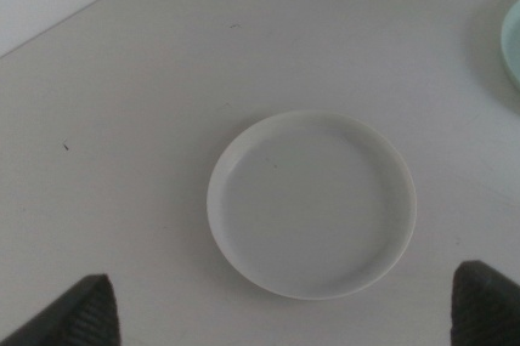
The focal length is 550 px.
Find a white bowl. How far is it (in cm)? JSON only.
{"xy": [311, 204], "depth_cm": 51.6}
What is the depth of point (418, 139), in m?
0.553
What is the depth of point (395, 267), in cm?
48.5
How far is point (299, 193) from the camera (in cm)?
52.3
